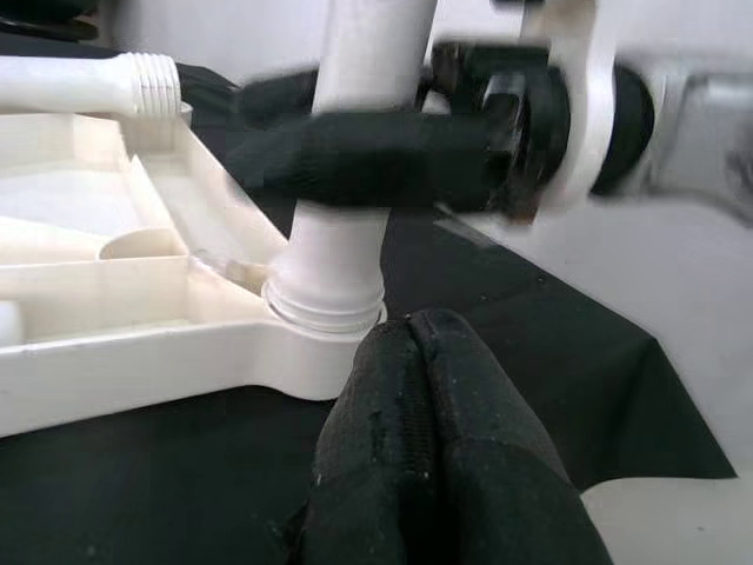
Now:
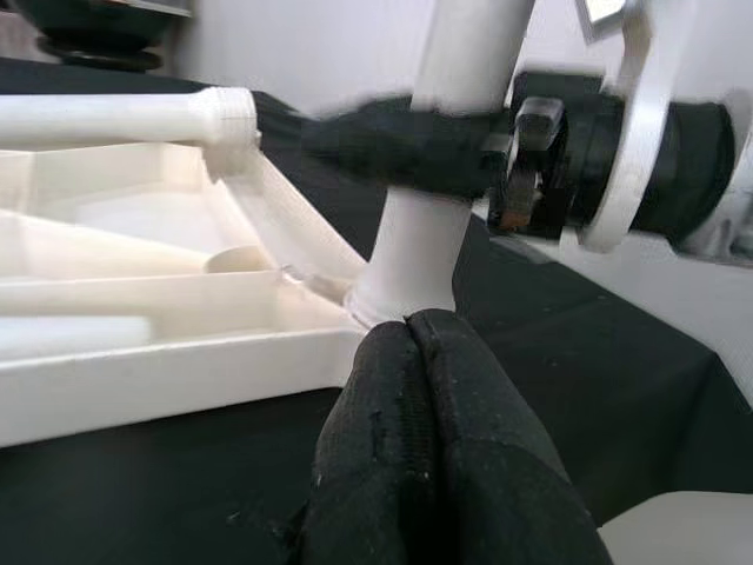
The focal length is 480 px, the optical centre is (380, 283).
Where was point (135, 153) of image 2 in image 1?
[40, 125]
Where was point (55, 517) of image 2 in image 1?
out of view
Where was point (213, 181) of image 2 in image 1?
[129, 159]
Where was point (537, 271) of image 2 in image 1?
[478, 255]
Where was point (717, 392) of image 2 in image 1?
[651, 375]
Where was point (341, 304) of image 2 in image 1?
[258, 293]
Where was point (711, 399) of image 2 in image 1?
[646, 382]
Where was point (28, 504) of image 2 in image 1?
out of view
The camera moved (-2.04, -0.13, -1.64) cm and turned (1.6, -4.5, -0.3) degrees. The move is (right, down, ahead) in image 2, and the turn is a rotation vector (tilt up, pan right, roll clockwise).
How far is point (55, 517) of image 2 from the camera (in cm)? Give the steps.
Same point in image 1: out of view, so can't triangulate
Depth by eye ≈ 15.2 cm
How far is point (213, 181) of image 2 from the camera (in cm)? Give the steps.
Same point in image 1: (129, 159)
Lens distortion: small
Corrected for the turn = (129, 159) rotated by (-1.6, 4.5, 0.3) degrees = (177, 176)
Disparity in x = 177 - 213 = -36 px
Pixels from centre = 177 - 380 = -203 px
Depth = (focal length × move right - pixels from centre × move ahead) / disparity = (480 × (-2.04) - (-203) × (-1.64)) / (-36) = (-979.2 - 332.92) / (-36) = -1312.12 / (-36) = 36.4 cm
